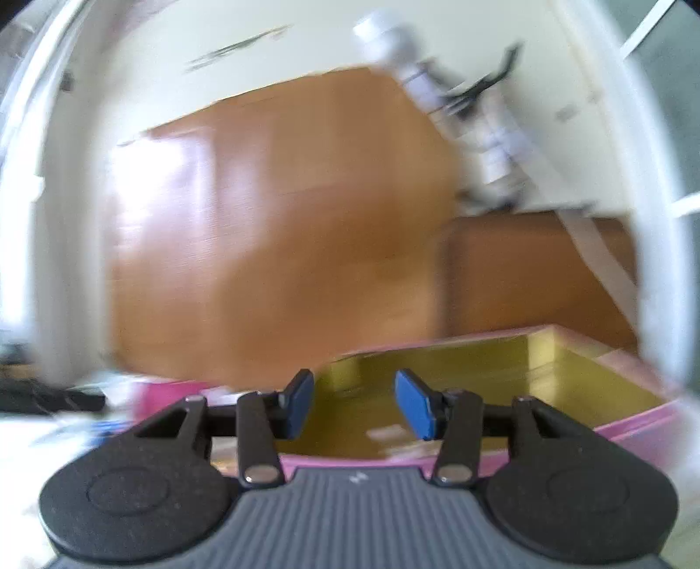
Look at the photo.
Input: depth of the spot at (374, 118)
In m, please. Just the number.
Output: 0.439
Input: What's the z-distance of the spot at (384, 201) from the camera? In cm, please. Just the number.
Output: 44.3
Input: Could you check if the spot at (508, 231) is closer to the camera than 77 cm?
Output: Yes.
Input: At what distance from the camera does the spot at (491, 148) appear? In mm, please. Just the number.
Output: 370
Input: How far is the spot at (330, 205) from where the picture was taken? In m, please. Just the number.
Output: 0.455
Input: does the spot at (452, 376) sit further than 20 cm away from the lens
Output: Yes.
